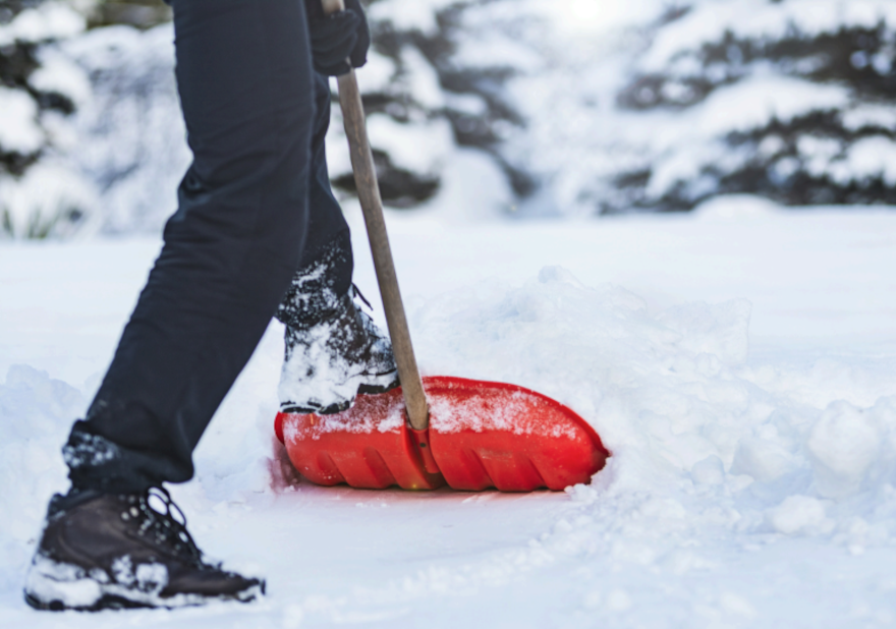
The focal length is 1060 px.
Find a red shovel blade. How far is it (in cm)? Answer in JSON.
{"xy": [449, 444], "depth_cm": 169.8}
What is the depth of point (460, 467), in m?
1.721
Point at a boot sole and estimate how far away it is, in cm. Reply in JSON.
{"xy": [144, 602], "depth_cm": 126.3}
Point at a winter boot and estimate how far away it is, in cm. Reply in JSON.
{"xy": [124, 558], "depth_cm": 126.1}
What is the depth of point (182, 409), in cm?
125.0
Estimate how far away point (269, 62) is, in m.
1.268
